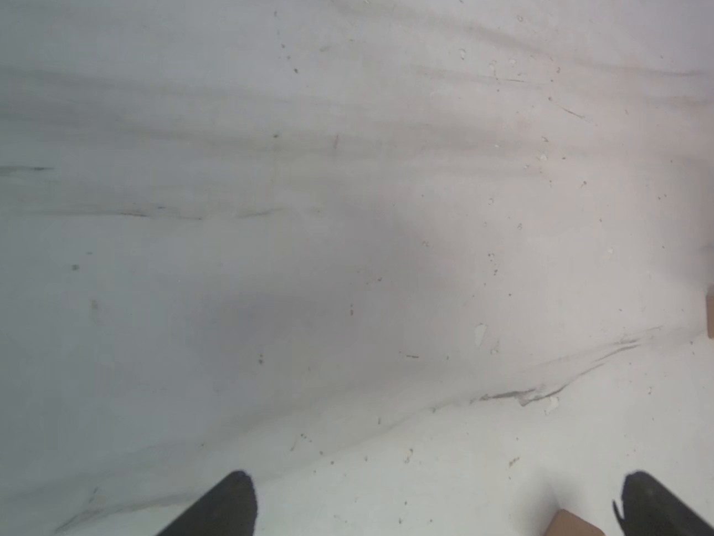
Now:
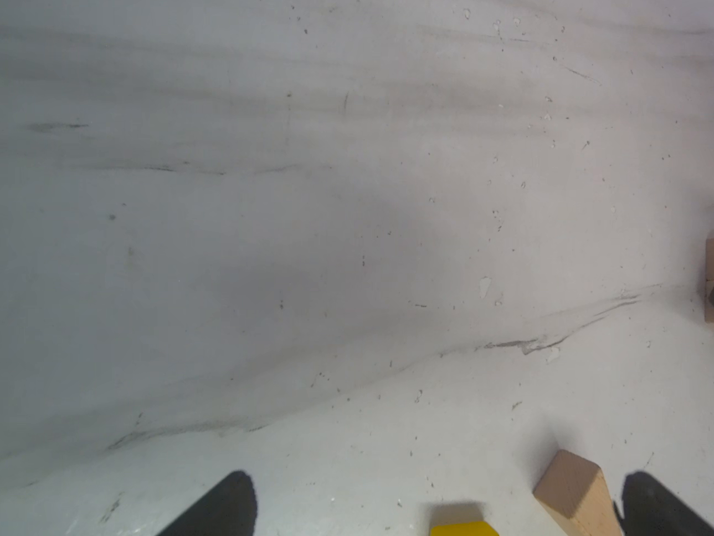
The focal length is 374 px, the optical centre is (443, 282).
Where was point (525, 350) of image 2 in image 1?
[522, 401]
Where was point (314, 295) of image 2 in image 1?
[297, 348]
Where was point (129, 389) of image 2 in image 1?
[84, 461]
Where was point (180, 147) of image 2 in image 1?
[156, 191]
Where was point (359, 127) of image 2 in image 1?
[349, 168]
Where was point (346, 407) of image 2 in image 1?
[329, 471]
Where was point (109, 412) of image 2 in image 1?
[59, 488]
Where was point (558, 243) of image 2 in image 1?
[555, 286]
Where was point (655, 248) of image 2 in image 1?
[653, 289]
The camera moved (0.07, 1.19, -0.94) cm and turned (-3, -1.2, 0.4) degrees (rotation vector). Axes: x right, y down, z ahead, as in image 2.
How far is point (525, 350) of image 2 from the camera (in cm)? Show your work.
Match in image 1: (522, 401)
Lens distortion: small, but non-square pixels can throw off triangulation
Estimated depth ≈ 19.8 cm
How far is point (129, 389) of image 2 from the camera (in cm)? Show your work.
Match in image 1: (84, 461)
Lens distortion: small, but non-square pixels can throw off triangulation
Estimated depth ≈ 13.2 cm
